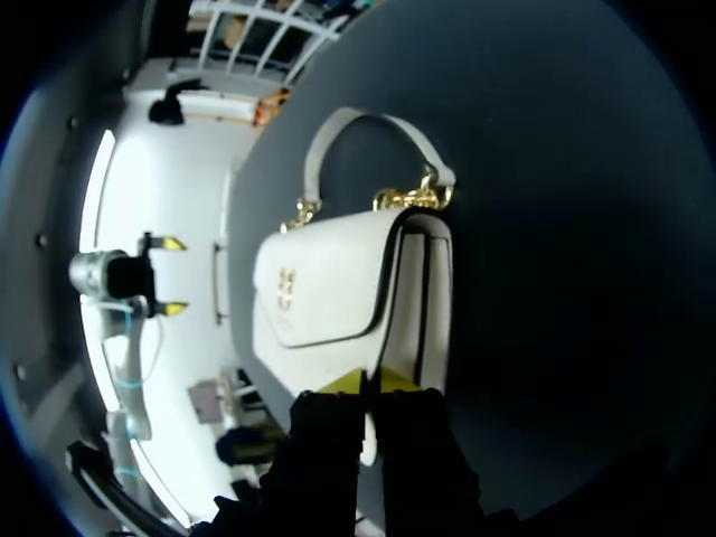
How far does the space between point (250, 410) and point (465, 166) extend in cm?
284.7

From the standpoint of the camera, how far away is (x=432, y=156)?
127 millimetres

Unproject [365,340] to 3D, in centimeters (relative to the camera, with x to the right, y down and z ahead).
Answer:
(-0.1, 2.9, 10.6)

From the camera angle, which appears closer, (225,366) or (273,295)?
(273,295)

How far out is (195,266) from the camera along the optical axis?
1.997m

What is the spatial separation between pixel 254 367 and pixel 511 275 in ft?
2.023

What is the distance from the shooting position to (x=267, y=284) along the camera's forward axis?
0.180 meters

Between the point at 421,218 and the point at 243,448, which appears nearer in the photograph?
the point at 421,218

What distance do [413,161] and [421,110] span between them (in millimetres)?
42

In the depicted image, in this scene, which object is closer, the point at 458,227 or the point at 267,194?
the point at 458,227

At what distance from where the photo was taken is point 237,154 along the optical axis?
220.8 centimetres

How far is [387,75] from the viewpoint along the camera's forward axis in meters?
0.156

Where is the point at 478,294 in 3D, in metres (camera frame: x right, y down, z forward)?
(0.058, 0.009, 0.115)

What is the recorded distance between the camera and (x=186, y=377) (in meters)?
1.917

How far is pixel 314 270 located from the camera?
133 mm

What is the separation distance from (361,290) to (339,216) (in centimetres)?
12.6

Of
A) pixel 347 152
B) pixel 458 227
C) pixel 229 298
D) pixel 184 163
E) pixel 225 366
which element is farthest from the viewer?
pixel 225 366

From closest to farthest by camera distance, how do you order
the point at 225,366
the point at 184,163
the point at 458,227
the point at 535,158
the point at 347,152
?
the point at 535,158 → the point at 458,227 → the point at 347,152 → the point at 184,163 → the point at 225,366

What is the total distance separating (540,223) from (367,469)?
0.262 meters

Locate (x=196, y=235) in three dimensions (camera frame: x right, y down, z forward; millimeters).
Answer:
(-1766, -441, 1974)

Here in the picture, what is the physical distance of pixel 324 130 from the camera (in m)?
0.213

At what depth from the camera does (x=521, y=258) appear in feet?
0.316

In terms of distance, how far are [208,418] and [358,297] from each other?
10.663ft
